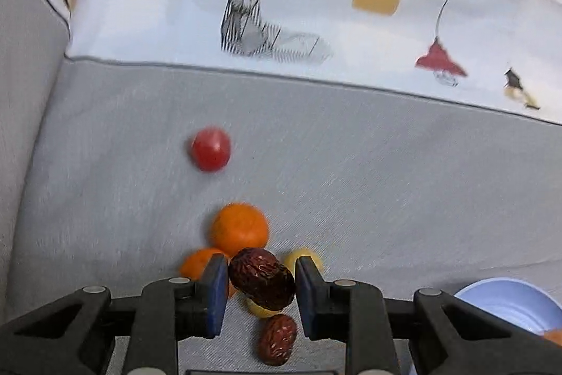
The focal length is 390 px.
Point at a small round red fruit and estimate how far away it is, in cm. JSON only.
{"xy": [210, 147], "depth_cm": 29.4}
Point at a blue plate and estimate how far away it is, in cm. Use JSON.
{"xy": [516, 301], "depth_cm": 26.6}
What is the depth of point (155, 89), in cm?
34.9
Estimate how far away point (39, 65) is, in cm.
26.4
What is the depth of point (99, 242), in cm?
25.3
